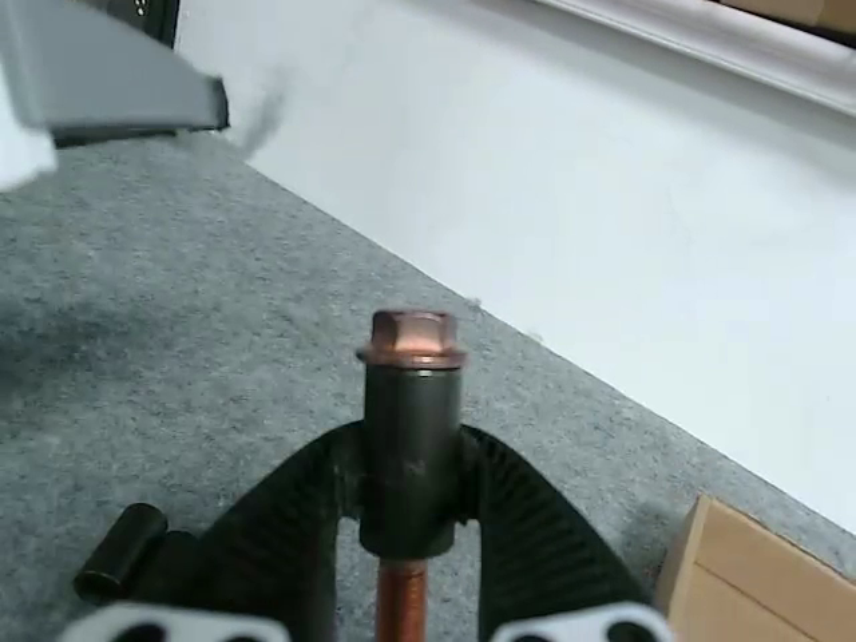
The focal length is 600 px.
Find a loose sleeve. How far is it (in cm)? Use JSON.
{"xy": [121, 567], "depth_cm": 21.5}
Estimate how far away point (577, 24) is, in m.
0.437
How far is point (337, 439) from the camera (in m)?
0.114
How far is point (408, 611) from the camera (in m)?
0.111
